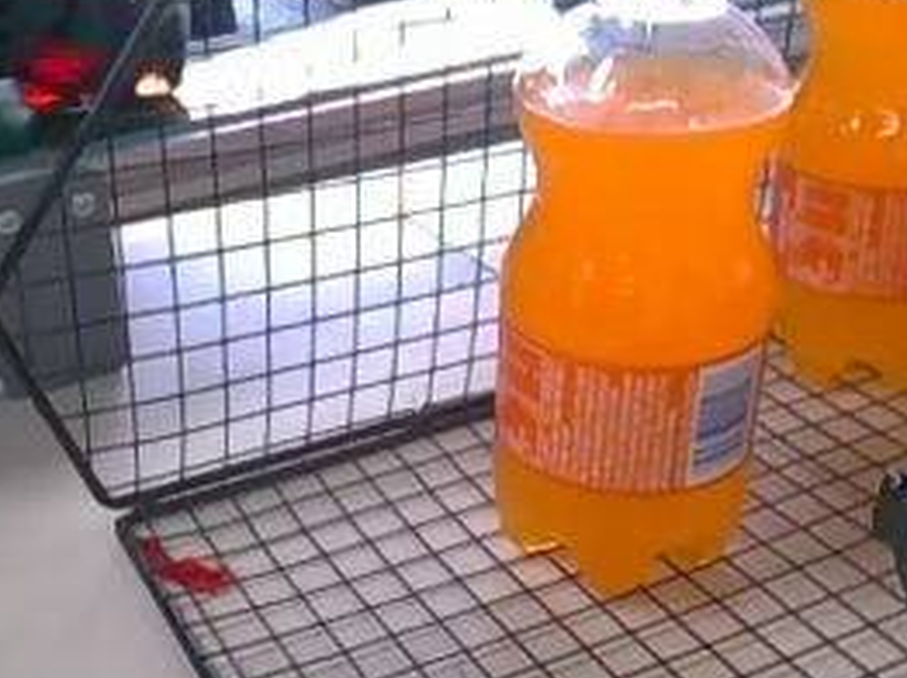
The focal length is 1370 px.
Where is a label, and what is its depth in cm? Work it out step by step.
Location: (590, 427)
Edge pixels: (496, 404), (752, 422)
Apparent span = √((752 − 496)² + (422 − 404)²) = 257 px
Real span ≈ 6.0 cm
Distance from the camera = focal length × real span ÷ apparent span = 1370 × 6.0 ÷ 257 = 32.0 cm
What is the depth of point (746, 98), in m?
0.28
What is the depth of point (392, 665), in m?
0.32
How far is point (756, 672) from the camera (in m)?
0.32
